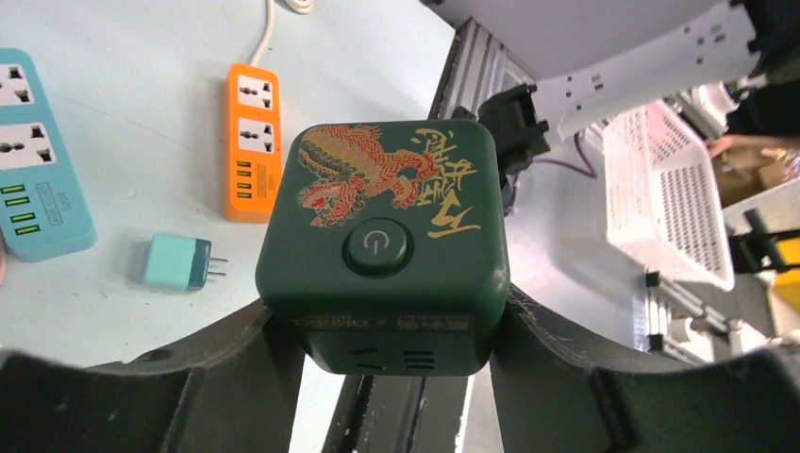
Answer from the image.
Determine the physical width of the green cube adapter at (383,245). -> around 5.5 cm
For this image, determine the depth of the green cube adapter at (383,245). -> around 8.8 cm
